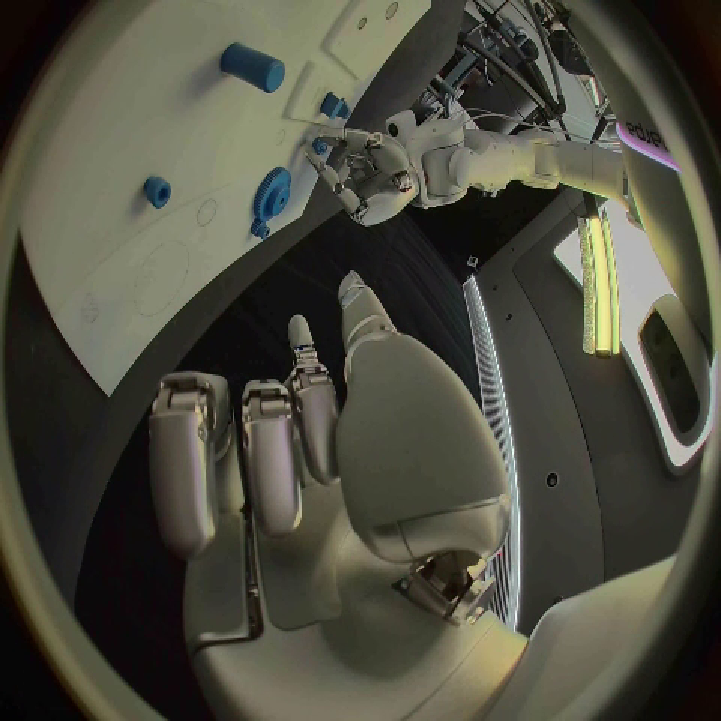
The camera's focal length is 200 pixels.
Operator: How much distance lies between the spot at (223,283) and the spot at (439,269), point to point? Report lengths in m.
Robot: around 2.34 metres
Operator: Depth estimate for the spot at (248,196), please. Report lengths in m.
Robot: around 0.18 metres
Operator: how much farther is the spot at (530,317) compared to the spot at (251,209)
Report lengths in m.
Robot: around 1.60 metres
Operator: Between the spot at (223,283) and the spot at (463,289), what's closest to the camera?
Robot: the spot at (223,283)
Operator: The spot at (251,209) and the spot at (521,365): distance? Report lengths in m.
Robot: around 2.48 metres
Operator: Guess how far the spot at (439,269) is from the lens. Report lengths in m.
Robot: around 2.15 metres
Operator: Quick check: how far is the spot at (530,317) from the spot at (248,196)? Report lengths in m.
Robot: around 2.71 metres
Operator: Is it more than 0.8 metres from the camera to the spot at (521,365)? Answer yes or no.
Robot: yes
